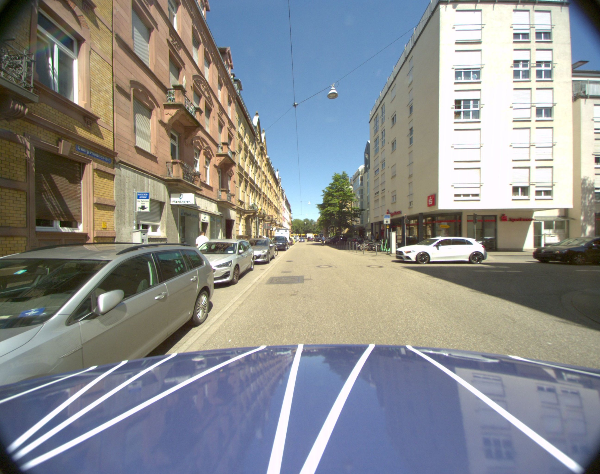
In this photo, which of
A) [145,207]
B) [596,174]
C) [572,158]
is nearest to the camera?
[145,207]

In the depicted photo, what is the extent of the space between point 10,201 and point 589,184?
31.2 m

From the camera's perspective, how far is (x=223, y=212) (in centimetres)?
1710

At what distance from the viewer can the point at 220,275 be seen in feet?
19.3

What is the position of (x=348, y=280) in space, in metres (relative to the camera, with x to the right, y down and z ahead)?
(1.73, 1.47, 7.63)

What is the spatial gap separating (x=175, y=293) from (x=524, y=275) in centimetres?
1196

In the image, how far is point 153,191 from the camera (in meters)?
9.21

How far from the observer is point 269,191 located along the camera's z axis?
136 ft

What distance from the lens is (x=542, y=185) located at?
1442 centimetres

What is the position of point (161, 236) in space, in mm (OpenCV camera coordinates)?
(-6439, -119, 9690)

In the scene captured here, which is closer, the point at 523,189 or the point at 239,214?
the point at 523,189

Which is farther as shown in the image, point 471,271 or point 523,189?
point 523,189

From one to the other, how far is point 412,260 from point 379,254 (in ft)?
20.8

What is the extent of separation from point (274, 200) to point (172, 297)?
47.8 m

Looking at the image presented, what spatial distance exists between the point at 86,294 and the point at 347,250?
21.4 meters

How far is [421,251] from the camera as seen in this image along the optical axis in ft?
35.2

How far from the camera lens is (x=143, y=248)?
8635 mm

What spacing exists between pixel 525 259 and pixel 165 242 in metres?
21.9

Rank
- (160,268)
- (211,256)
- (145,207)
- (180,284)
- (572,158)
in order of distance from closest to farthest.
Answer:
(160,268) → (180,284) → (211,256) → (145,207) → (572,158)

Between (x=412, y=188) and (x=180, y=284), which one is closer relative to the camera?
(x=180, y=284)

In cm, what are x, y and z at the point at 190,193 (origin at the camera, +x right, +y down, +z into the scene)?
(-641, -263, 1217)

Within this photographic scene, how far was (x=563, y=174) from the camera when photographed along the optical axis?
14.4 m

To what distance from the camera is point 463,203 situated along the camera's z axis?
1453 cm
